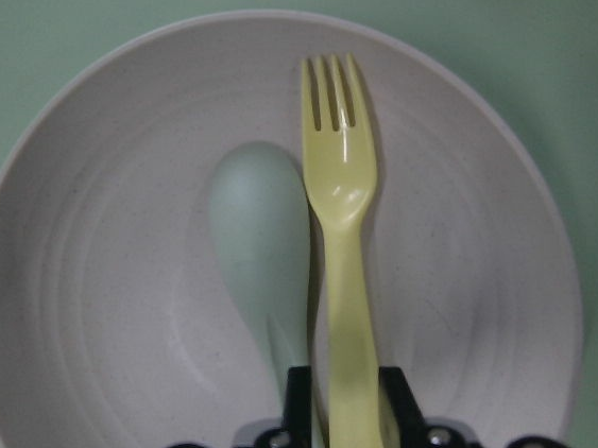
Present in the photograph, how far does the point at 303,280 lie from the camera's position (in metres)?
0.170

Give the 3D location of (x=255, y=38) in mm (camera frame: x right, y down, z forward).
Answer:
(-14, -60, 158)

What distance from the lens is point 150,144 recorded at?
0.178 meters

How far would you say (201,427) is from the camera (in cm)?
18.4

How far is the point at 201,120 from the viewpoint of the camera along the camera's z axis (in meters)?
0.175

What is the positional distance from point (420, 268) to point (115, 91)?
12.0 cm

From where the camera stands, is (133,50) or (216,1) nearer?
(133,50)

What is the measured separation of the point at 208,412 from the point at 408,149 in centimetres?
12.0

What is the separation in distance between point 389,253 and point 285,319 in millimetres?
43

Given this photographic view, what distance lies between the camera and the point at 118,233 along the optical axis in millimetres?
183

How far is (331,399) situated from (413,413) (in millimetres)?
46

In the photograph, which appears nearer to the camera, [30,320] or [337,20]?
[337,20]

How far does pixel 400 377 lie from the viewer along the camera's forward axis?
14.4cm

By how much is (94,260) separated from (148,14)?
94mm

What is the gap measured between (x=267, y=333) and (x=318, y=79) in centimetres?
8.8

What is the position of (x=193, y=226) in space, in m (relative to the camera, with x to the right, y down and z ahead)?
(-0.039, 0.001, 0.182)

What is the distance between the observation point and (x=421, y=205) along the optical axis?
16.8 centimetres

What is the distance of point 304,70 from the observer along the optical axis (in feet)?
0.539

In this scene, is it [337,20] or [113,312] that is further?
[113,312]

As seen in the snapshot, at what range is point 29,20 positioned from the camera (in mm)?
190

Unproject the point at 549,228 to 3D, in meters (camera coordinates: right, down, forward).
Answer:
(0.072, 0.001, 0.141)
